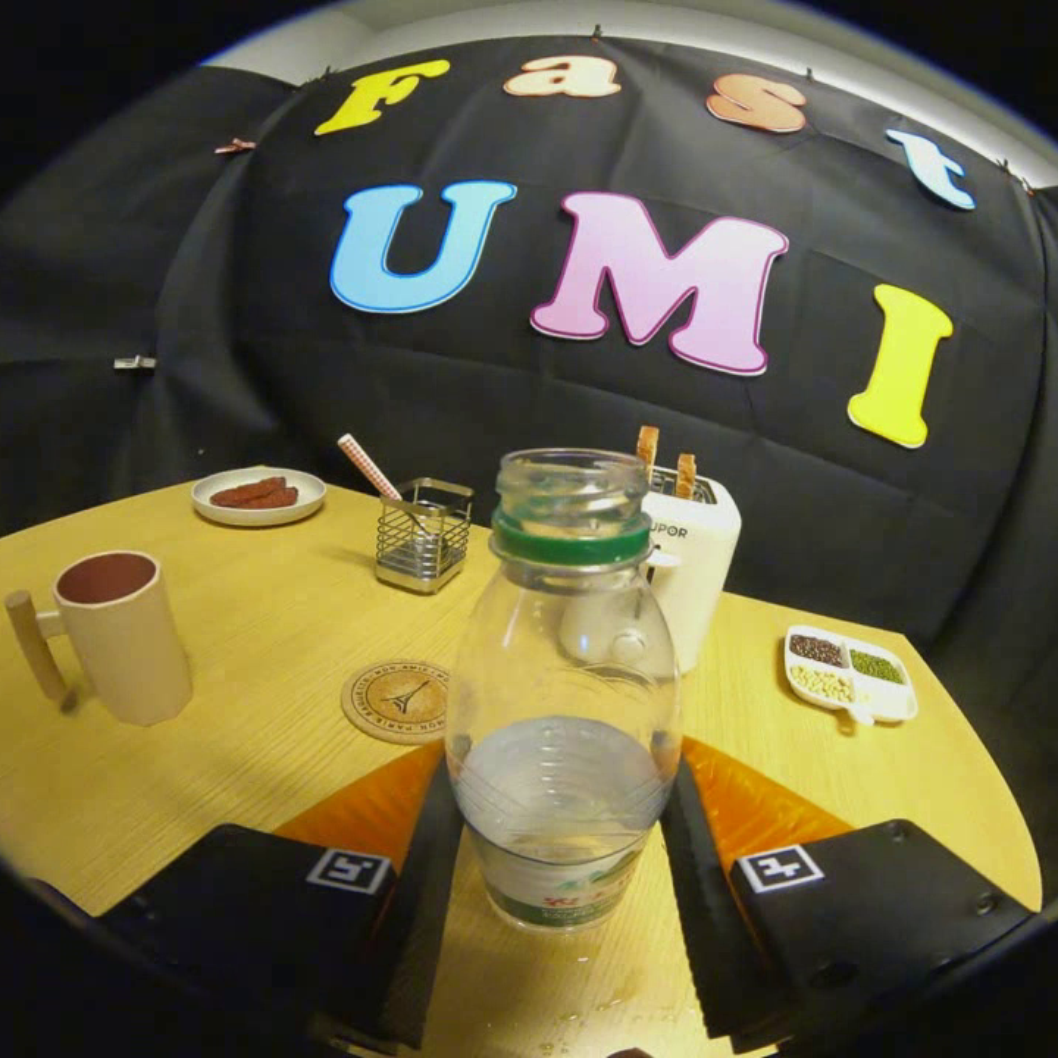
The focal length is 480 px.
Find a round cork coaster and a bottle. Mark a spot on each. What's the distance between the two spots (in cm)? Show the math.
Round cork coaster: at (394, 700), depth ≈ 27.7 cm
Bottle: at (563, 681), depth ≈ 9.2 cm
Difference in the image plane ≈ 13.4 cm
Depth difference = 27.7 - 9.2 = 18.5 cm
Distance = √(difference in the image plane² + depth difference²) = √(13.4² + 18.5²) = 22.8 cm
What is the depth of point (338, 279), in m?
0.645
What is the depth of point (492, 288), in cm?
61.9
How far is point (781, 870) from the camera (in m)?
0.063
